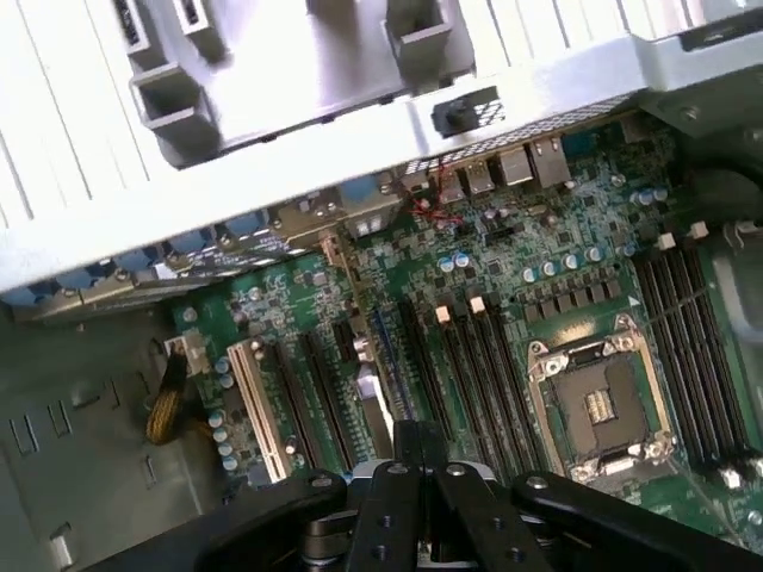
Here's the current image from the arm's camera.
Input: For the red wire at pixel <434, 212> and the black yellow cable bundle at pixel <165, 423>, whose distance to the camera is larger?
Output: The more distant is the red wire.
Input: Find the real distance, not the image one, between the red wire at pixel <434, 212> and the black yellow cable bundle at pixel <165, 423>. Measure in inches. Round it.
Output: Looks like 7 inches.
